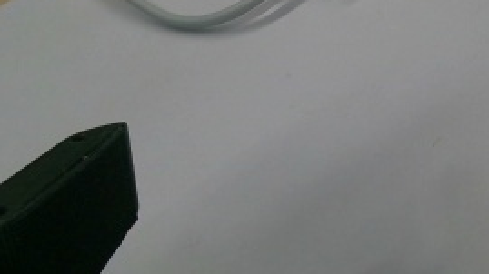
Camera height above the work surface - 0.15 m
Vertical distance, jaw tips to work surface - 0.06 m
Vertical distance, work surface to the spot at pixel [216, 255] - 0.00 m
